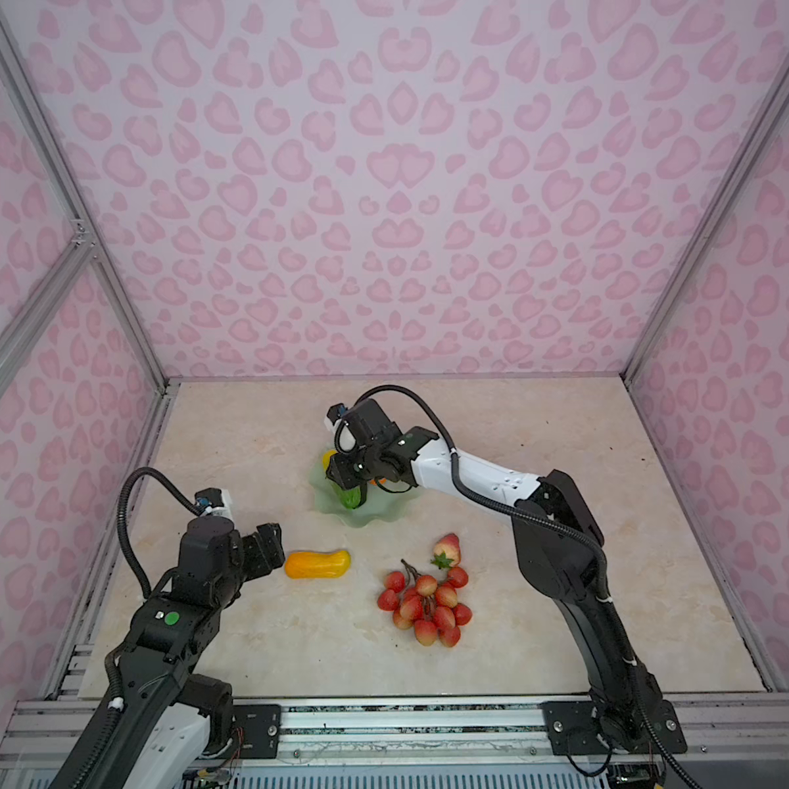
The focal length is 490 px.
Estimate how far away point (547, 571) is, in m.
0.566
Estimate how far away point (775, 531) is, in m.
0.846
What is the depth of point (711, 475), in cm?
100.5
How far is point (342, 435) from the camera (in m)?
0.845
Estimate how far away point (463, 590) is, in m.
0.878
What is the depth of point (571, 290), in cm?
108.5
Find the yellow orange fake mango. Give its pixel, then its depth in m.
(333, 563), 0.888 m
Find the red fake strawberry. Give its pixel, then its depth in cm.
(446, 550), 89.0 cm
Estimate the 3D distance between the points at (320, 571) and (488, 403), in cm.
57.5
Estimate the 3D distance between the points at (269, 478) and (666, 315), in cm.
94.8
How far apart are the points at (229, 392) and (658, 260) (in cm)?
100.8
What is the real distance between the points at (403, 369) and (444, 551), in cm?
52.4
